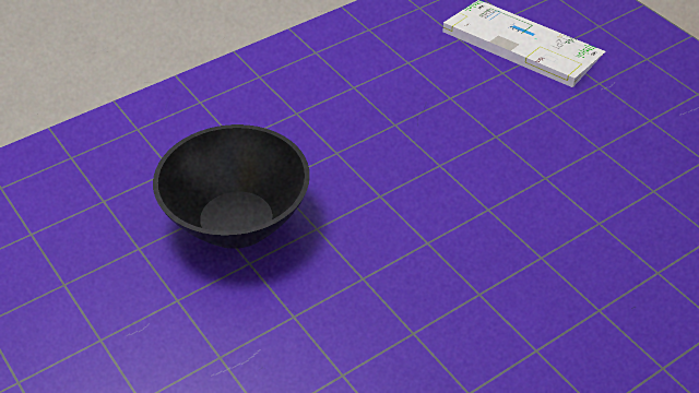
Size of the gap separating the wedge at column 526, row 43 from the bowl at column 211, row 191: 197 millimetres
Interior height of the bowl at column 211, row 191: 36 millimetres
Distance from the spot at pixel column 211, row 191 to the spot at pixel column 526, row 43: 270 millimetres
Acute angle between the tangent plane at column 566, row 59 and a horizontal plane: 10 deg
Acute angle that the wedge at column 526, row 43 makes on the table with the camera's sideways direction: 36 deg
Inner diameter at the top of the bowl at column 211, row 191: 88 millimetres
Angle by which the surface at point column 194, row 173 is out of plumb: 32 deg
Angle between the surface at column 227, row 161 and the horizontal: 57 deg
